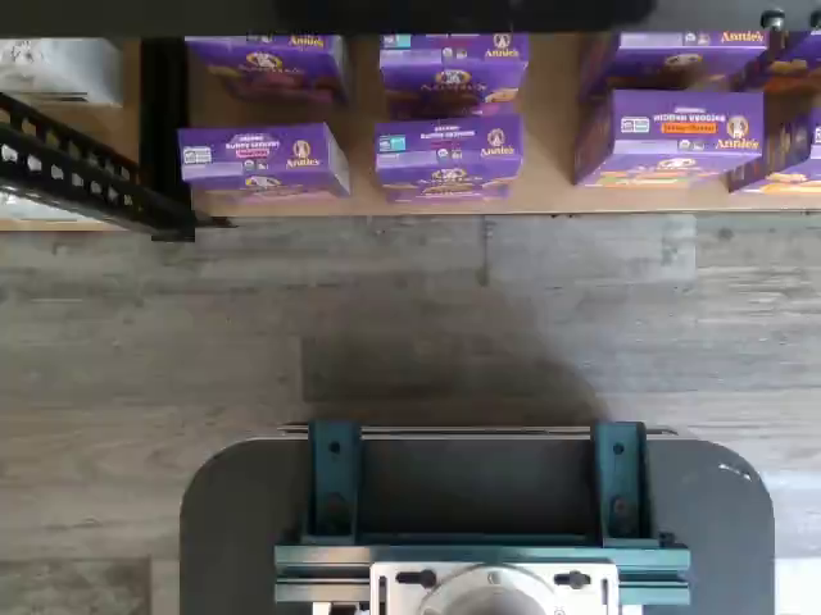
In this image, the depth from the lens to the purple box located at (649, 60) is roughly 0.77 m.
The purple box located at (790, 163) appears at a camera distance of 0.77 m.
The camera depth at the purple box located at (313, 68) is 0.82 m.
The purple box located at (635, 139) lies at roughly 0.72 m from the camera.
